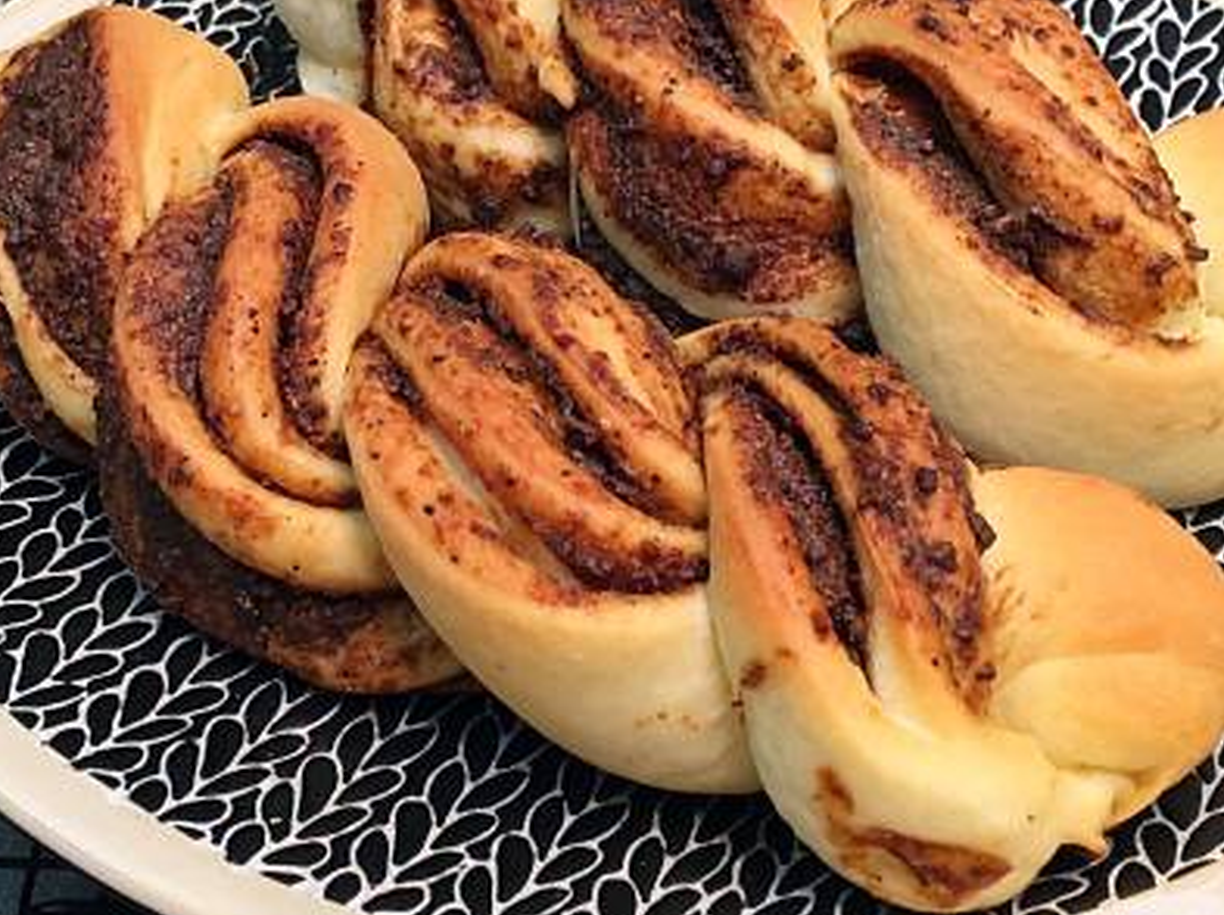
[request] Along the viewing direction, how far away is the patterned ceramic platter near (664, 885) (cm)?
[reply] Somewhere near 48.1 centimetres.
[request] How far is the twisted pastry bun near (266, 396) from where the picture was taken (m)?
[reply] About 0.507 metres.
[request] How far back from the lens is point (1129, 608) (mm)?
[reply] Close to 471 millimetres.
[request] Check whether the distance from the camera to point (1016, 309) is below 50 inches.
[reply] yes
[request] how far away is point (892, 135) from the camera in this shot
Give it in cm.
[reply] It's about 52.6 centimetres away.
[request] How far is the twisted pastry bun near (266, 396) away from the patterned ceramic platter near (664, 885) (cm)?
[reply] I'd say 9.7 centimetres.
